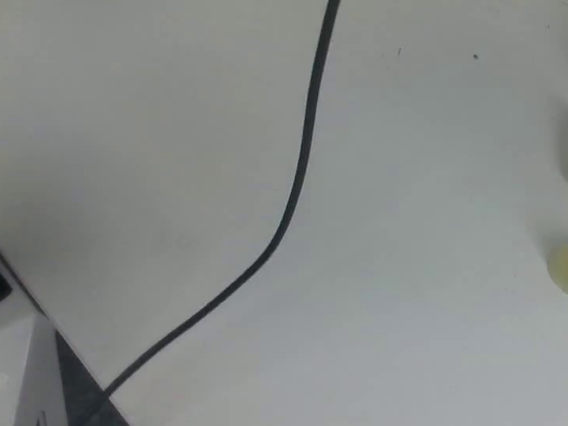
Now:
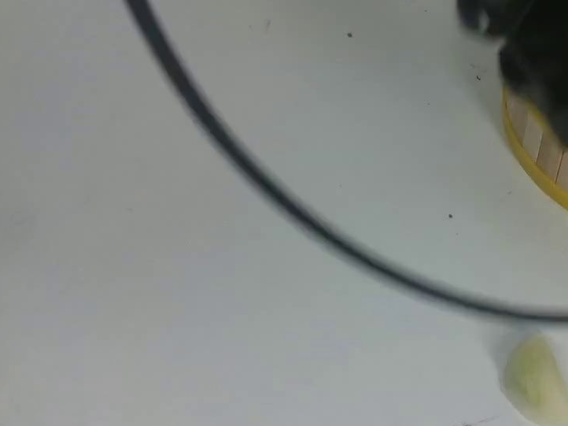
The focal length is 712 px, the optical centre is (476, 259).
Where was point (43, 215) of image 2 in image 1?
[208, 236]
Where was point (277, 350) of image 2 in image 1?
[417, 359]
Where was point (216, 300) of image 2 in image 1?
[361, 312]
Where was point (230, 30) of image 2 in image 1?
[365, 57]
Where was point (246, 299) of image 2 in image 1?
[388, 311]
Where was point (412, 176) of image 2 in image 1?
[540, 188]
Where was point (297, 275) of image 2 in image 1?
[434, 287]
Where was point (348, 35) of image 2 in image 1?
[475, 54]
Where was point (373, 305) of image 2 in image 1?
[506, 315]
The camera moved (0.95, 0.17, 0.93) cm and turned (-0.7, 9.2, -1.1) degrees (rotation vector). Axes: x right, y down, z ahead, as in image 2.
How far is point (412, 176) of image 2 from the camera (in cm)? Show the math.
In image 1: (540, 188)
Lens distortion: small
Corrected for the turn = (540, 188) rotated by (0.7, -9.2, 1.1) degrees = (427, 179)
Parallax in x = 427 - 412 = 15 px
Pixels from centre = 427 - 476 = -49 px
Depth = (focal length * move right - pixels from centre * move ahead) / parallax = (712 * 0.95 - (-49) * 0.93) / 15 = (676.4 - (-45.57)) / 15 = 721.97 / 15 = 48.1 cm
